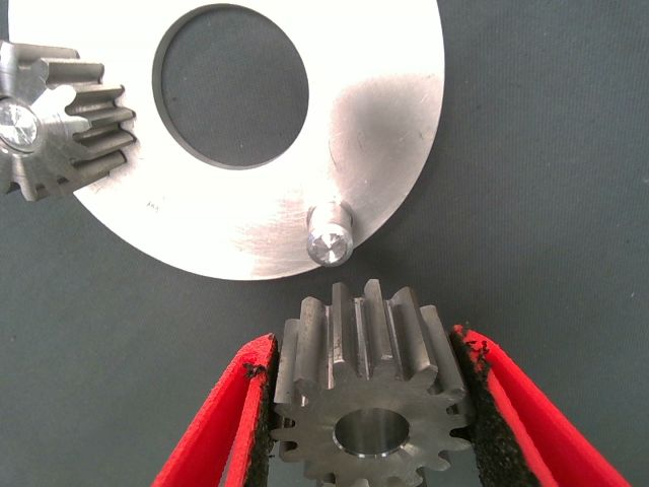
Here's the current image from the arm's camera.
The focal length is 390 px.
Which one is more distant from the lens: the bare short peg at (330, 238) or the smaller gear at (370, 407)?
bare short peg
Which one is more distant from the lens: the surface at (364, 162) or the surface at (128, 366)?
surface at (128, 366)
Which one is more distant from the lens: the surface at (298, 14) or the surface at (123, 282)?
surface at (123, 282)
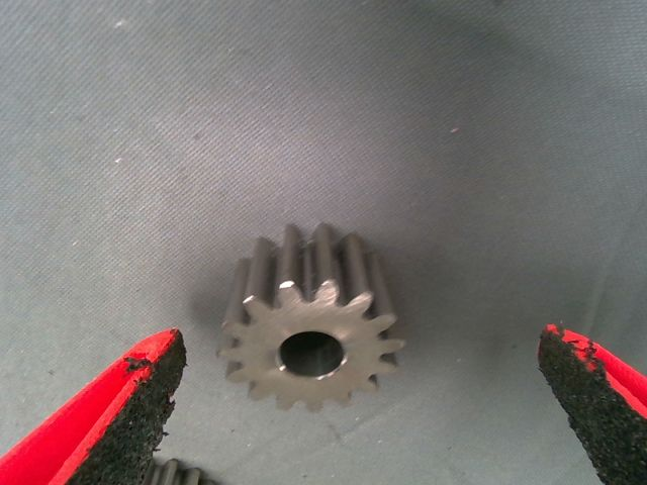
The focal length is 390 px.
Which one is more distant from the lens: the smaller gear at (311, 318) or the surface at (494, 393)?
surface at (494, 393)
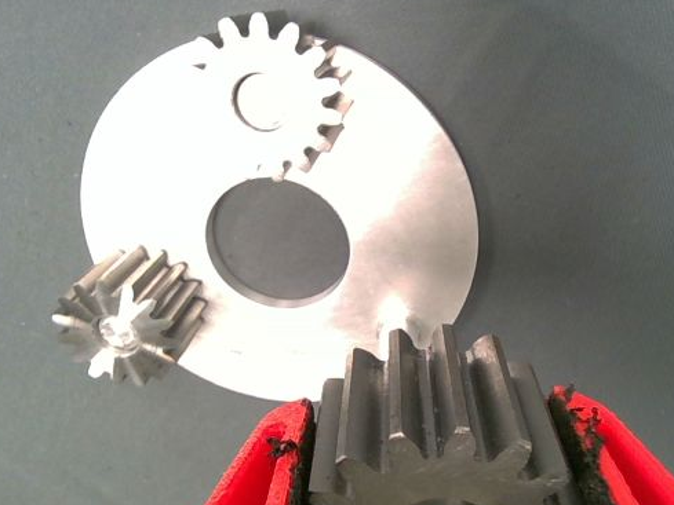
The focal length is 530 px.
Which one is more distant from the lens: the plate at (407, 208) or the smaller gear at (441, 475)?
plate
